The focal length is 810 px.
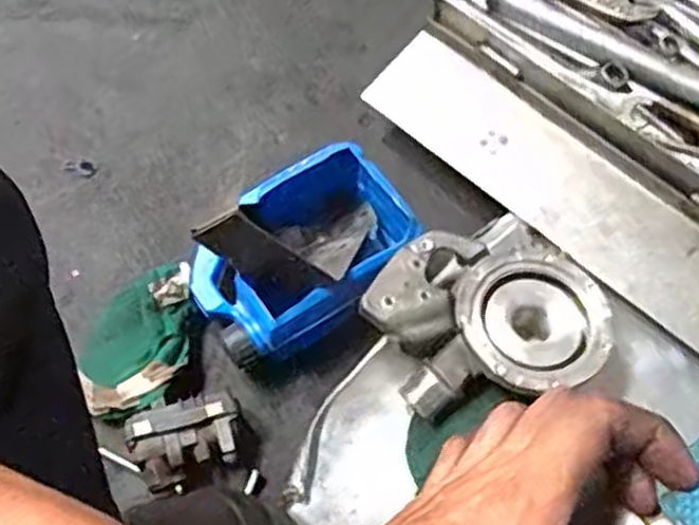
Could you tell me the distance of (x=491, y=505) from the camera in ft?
0.845

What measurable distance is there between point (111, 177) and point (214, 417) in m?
0.326

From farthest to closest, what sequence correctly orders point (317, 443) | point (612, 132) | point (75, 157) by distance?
point (75, 157) → point (612, 132) → point (317, 443)

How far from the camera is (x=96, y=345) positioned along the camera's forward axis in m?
0.745

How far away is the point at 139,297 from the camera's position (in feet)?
2.480

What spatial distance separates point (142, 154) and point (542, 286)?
46.1 centimetres

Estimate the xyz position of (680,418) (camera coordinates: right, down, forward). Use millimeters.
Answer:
(307, 147, 758)

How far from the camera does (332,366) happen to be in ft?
2.581

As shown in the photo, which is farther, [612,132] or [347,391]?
[612,132]

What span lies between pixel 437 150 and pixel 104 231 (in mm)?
365

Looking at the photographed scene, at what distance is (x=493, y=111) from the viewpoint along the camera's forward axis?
858 mm

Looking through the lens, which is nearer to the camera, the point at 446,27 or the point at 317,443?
the point at 317,443

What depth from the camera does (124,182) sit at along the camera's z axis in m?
0.890

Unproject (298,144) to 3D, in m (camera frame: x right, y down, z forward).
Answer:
(-0.060, -0.134, 0.940)

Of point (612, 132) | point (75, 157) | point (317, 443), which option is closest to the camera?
point (317, 443)

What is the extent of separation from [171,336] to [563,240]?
0.399 meters

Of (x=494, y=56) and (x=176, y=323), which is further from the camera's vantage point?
(x=494, y=56)

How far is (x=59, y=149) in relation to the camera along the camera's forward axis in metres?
0.897

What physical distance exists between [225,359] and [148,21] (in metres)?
0.468

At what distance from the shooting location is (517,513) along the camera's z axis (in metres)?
0.251

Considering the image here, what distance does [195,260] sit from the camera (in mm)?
768

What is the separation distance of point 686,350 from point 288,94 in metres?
0.510

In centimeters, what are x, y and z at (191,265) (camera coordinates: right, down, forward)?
(-15.1, 0.4, 76.9)
